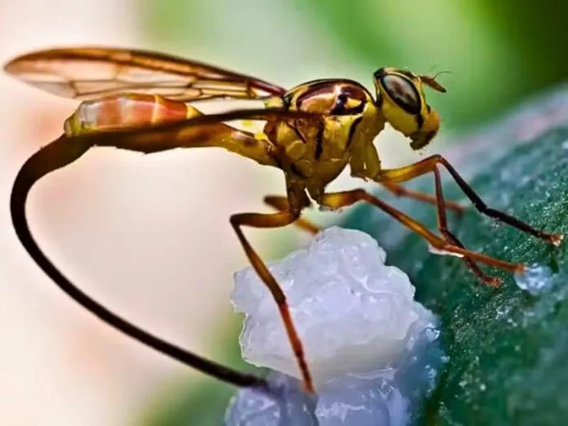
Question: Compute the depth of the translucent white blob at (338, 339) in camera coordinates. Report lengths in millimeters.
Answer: about 49 millimeters

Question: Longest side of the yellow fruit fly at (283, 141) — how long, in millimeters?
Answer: about 20 millimeters

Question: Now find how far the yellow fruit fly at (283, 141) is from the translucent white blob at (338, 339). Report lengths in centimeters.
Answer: about 1.1 centimeters

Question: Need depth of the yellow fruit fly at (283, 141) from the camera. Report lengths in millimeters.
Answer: about 58 millimeters

